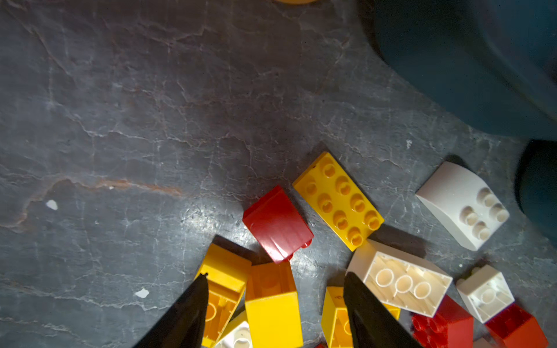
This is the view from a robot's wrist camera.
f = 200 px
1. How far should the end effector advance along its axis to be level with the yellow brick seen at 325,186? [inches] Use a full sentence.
Depth-wise, along the approach, the yellow brick seen at 325,186 lies in front of the fingers by 2.0 in.
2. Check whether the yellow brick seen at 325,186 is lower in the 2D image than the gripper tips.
No.
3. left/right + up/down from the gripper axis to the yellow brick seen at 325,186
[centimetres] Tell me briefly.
Move 3.5 cm right and 2.1 cm up.
